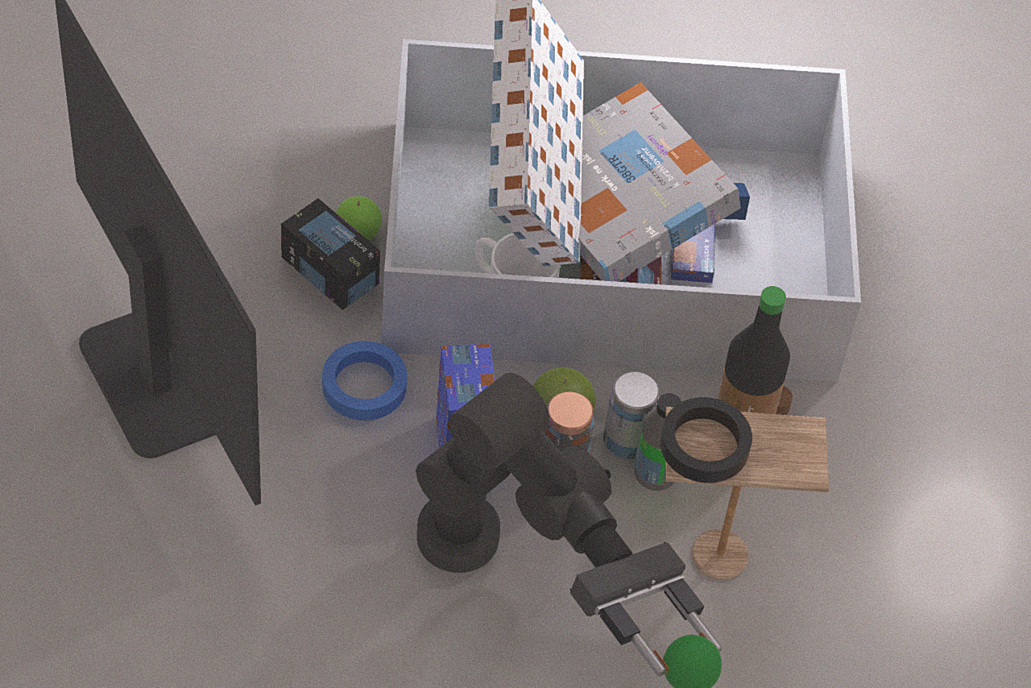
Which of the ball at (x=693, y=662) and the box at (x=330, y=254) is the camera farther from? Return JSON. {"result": "box"}
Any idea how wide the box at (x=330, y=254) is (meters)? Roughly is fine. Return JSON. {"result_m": 0.1}
